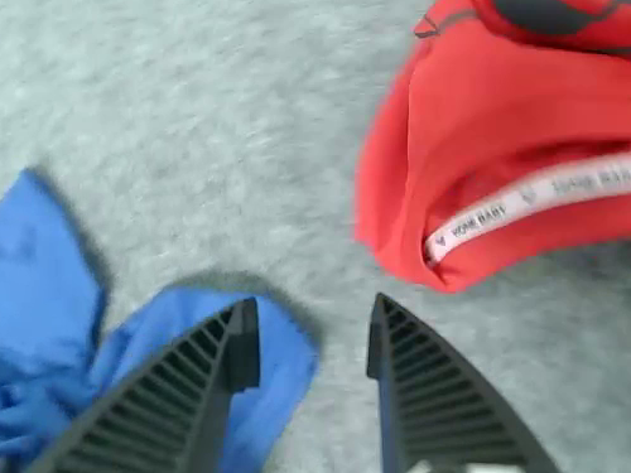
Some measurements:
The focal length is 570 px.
Determine whether the point at (18, 170) or the point at (96, 391) is closer to the camera.
Answer: The point at (96, 391).
distance from camera to the point at (191, 170)? Measure in mm.
Answer: 301 mm.
Between the point at (240, 319) and the point at (123, 455), which is nearer the lens?
Answer: The point at (123, 455).
the depth at the point at (629, 297)? Measure in mm.
Answer: 244 mm.
